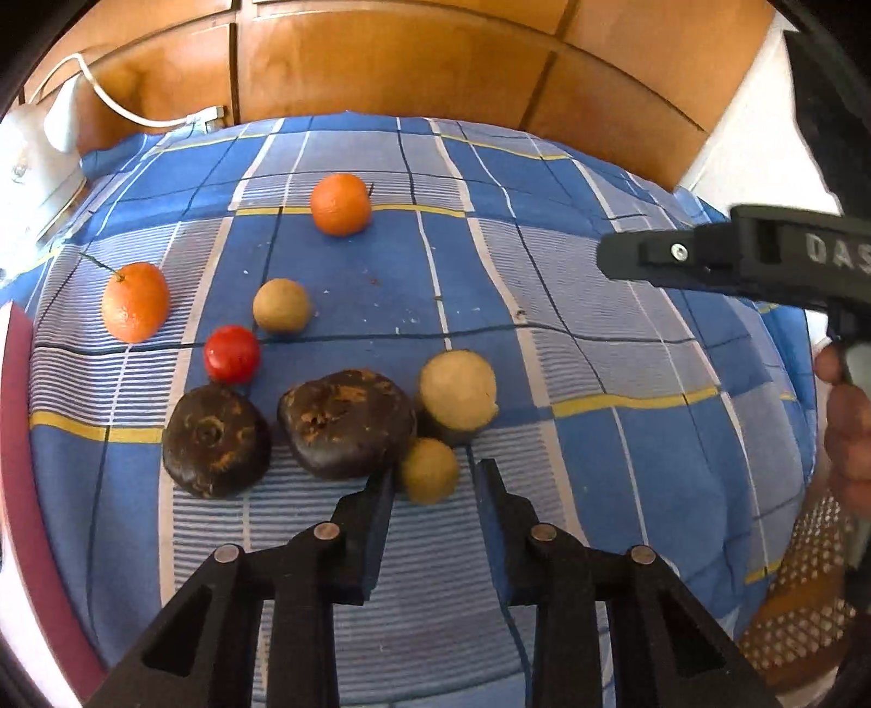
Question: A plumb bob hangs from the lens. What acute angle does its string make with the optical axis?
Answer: 34°

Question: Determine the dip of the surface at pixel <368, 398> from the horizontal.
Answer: 18°

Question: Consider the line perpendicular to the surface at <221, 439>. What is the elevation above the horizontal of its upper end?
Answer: 79°

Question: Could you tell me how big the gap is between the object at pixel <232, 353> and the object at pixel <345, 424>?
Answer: 1.0 in

